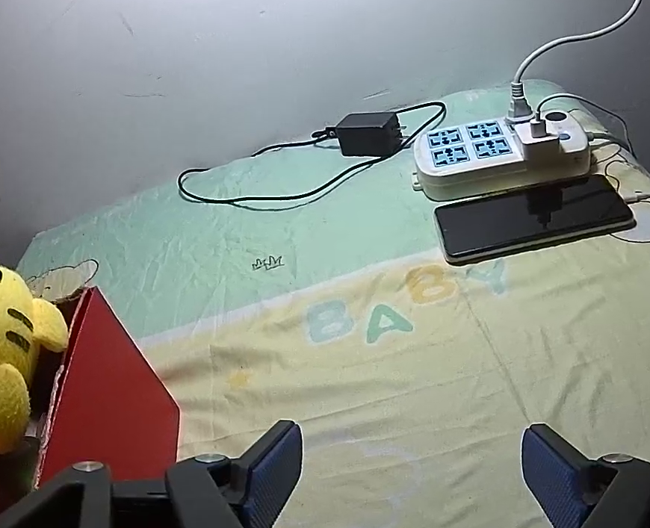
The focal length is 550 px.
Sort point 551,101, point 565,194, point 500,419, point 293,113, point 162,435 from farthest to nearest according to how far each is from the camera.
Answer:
point 293,113 → point 551,101 → point 565,194 → point 162,435 → point 500,419

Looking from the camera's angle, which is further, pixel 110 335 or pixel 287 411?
pixel 287 411

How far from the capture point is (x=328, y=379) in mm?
395

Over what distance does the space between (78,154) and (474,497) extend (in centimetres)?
66.1

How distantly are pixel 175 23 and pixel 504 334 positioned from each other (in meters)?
0.525

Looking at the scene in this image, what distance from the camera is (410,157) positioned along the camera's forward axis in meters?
0.604

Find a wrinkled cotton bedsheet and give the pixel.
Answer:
(561,348)

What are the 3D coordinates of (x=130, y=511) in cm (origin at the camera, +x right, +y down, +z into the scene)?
(-3.6, 4.2, 8.7)

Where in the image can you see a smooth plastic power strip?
(501, 154)

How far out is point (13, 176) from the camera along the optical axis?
714 mm

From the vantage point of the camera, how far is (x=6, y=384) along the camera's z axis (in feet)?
0.769

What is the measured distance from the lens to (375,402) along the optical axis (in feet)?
1.201

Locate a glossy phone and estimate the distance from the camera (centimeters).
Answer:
(535,217), 45.5 centimeters

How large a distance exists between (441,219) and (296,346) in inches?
6.75

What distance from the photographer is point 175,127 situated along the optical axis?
70.0cm

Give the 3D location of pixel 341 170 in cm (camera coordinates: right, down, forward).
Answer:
(1.8, -10.5, 62.4)

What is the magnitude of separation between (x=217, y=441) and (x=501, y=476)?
0.649 feet

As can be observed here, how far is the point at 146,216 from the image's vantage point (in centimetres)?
68.5

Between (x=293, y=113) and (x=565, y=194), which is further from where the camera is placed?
(x=293, y=113)

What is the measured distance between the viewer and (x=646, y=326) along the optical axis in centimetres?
33.9
